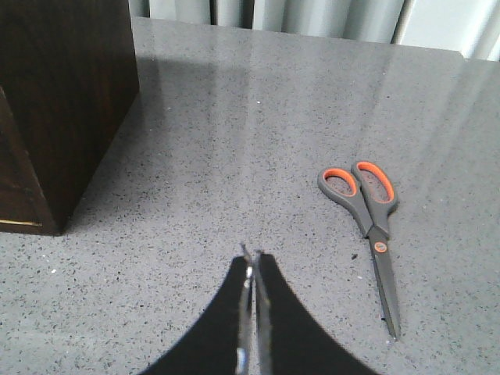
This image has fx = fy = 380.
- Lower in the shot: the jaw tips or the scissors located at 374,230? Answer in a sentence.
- The jaw tips are lower in the shot.
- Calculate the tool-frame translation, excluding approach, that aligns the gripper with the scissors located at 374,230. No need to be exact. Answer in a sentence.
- To center the scissors located at 374,230 on the tool axis, the gripper moves 0.12 m to the right and 0.10 m down.
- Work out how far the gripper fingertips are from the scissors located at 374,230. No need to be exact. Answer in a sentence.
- Distance from the claw tips to the scissors located at 374,230 is estimated at 0.26 m.
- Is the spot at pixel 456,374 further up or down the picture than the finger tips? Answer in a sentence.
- In the picture, the spot at pixel 456,374 appears further down.
